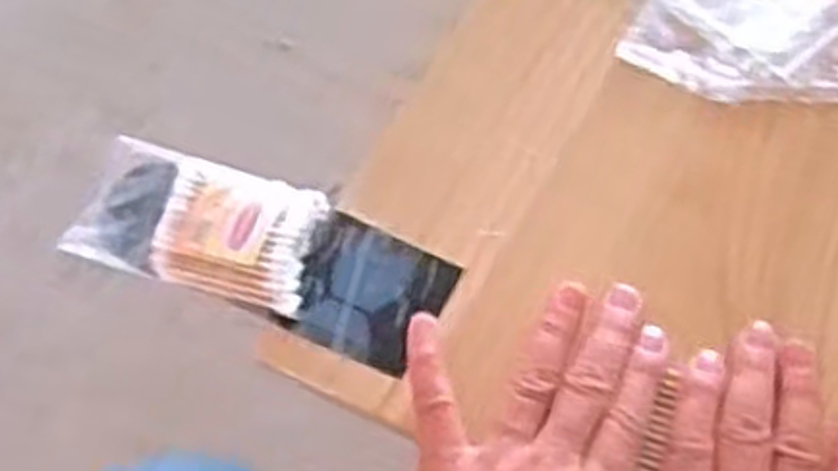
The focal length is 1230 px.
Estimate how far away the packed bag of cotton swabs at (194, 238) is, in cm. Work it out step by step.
Edges: (64, 232), (301, 304)
Actual size ≈ 11.4 cm
Size in the image = √((301 - 64)² + (304 - 232)²) = 248 px
Depth = focal length × actual size / size in the image = 1230 × 11.4 / 248 = 56.5 cm
